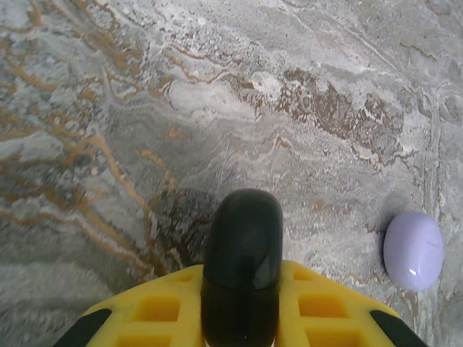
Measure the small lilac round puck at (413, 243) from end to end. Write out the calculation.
Actual span ≈ 4.7 cm
Edge pixels: (413, 212), (413, 290)
Apparent span = 290 - 212 = 78 px
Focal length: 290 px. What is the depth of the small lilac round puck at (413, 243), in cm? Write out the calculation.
Depth = focal length * actual span / apparent span = 290 * 4.7 / 78 = 17.5 cm
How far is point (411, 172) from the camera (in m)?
0.207
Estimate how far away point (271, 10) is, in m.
0.133
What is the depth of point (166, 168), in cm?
10.0
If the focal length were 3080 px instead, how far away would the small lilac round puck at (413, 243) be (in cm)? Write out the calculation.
Depth = focal length * actual span / apparent span = 3080 * 4.7 / 78 = 185.6 cm
